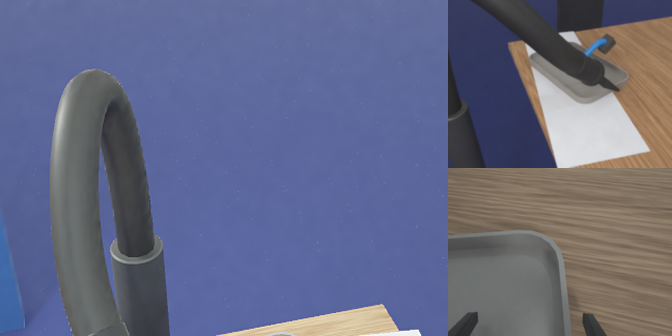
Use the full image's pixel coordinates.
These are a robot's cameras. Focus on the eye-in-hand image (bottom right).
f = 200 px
- range to the point at column 488, row 184 (m): 0.26
- viewer distance to the point at column 533, row 260 (m): 0.18
- more distant of the point at column 452, row 246 / the point at column 477, row 304: point at column 452, row 246
- lens-to-point at column 612, row 177 distance (m): 0.26
- more remote of the point at column 467, row 294 and the point at column 540, row 210: point at column 540, row 210
